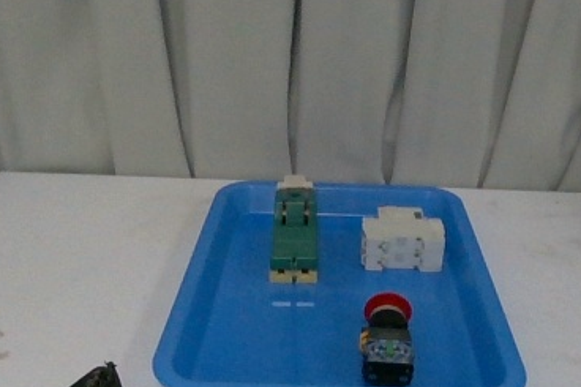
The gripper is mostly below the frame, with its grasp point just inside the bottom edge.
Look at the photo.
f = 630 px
Question: For alignment with the tray at pixel (202,357), would you move the gripper left or right?
Answer: Left, I think.

Question: How far forward is the button at pixel (389,343), measured from the fingertips along where the gripper points in centimeters?
Answer: 28.4 cm from the fingertips.

Question: Moving forward 20 cm along where it's aimed, does the hand stay short of the tray at pixel (202,357)? Answer yes or no.
Answer: yes

Question: For alignment with the button at pixel (389,343), is a left correction of the hand required? Answer yes or no.
Answer: no

